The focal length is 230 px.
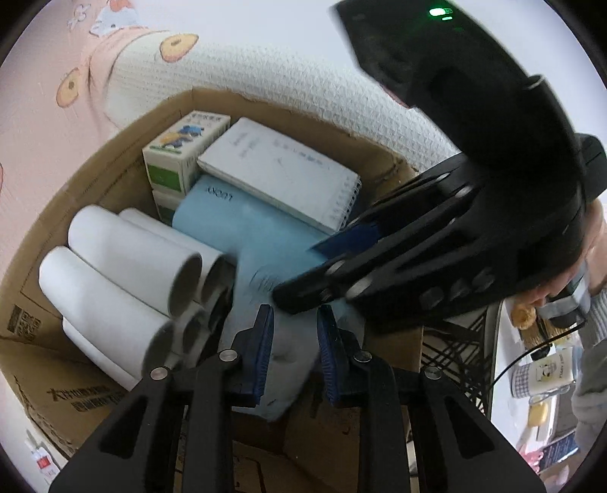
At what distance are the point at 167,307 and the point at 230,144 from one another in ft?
0.452

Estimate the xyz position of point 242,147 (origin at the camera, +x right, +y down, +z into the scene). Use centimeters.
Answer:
(-4.8, -9.0, 17.7)

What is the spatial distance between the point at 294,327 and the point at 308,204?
9.2 centimetres

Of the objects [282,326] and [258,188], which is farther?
[258,188]

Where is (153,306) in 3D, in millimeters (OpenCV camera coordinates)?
(-82, 30, 110)

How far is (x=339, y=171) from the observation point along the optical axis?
0.199 metres

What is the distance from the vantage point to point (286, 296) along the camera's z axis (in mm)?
128

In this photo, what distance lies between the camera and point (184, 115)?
186mm

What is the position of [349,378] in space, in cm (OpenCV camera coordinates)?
(1.7, 4.3, 7.1)

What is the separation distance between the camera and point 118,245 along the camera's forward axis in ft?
0.362

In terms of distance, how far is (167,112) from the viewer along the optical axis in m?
0.166

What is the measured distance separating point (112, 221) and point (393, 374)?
6.87 inches

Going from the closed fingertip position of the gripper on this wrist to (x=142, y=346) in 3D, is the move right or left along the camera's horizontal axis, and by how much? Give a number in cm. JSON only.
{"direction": "left", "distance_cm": 8.3}

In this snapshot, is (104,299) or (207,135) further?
(207,135)

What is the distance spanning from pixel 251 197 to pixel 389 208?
0.103 metres

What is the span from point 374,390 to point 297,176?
0.164 metres

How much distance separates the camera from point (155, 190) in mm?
181

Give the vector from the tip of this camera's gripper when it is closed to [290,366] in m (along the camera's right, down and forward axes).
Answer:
(-0.005, 0.035, 0.001)

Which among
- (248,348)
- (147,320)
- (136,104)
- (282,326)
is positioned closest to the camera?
(248,348)

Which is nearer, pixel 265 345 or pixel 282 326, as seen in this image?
pixel 265 345

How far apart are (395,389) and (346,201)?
0.511 feet

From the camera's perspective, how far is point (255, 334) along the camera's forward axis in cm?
9.1

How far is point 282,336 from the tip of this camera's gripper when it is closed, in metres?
0.018

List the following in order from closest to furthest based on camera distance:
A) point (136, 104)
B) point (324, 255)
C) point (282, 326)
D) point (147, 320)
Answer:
point (147, 320) → point (282, 326) → point (324, 255) → point (136, 104)

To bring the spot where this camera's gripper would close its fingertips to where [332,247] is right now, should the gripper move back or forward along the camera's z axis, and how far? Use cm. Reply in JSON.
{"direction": "forward", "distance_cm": 2.7}

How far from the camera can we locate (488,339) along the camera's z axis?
0.420 metres

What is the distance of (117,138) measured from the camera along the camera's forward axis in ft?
0.421
